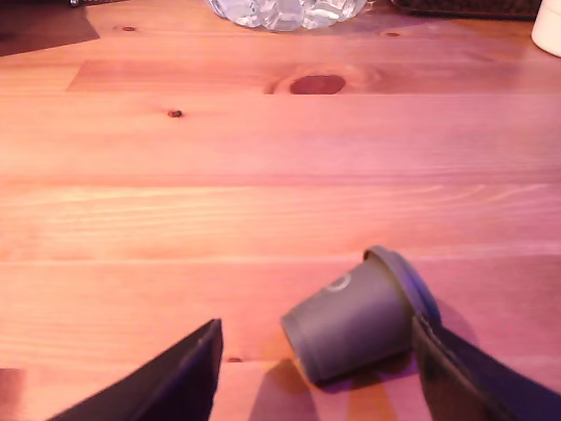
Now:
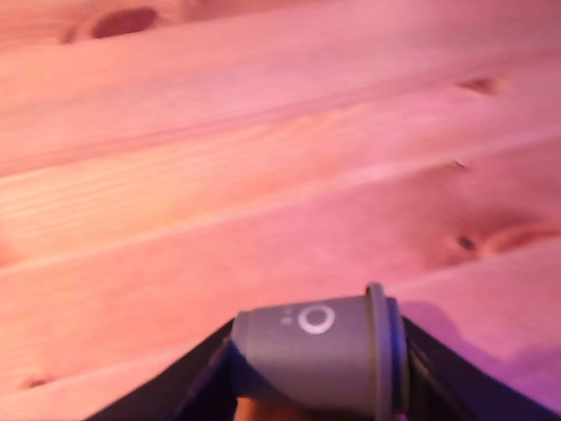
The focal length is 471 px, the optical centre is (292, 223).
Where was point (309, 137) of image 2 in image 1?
[486, 204]
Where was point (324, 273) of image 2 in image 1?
[504, 327]
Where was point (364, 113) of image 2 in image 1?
[541, 193]
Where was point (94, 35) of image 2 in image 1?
[292, 91]
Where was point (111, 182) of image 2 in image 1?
[304, 208]
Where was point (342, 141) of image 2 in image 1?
[519, 214]
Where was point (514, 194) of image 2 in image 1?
out of view
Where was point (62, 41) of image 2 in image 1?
[265, 91]
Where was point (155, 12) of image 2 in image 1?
[344, 81]
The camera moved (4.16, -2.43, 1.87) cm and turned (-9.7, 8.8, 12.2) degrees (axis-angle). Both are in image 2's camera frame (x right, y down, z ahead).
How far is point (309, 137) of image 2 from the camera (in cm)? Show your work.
In image 1: (486, 204)
Lens distortion: small
Without the rotation = (486, 204) rotated by (9.7, -8.8, -12.2) degrees = (394, 94)
Shift in x = 394 − 309 = 85 px
Pixels from centre = 394 − 292 = 102 px
Depth = (focal length × move right − pixels from centre × move ahead) / shift = (471 × 4.16 − 102 × 1.87) / 85 = (1959.36 − 190.74) / 85 = 1768.62 / 85 = 20.8 cm
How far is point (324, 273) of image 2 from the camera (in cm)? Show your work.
In image 1: (504, 327)
Lens distortion: small
Without the rotation = (504, 327) rotated by (9.7, -8.8, -12.2) degrees = (428, 206)
Shift in x = 428 − 324 = 104 px
Pixels from centre = 428 − 292 = 136 px
Depth = (focal length × move right − pixels from centre × move ahead) / shift = (471 × 4.16 − 136 × 1.87) / 104 = (1959.36 − 254.32) / 104 = 1705.04 / 104 = 16.4 cm
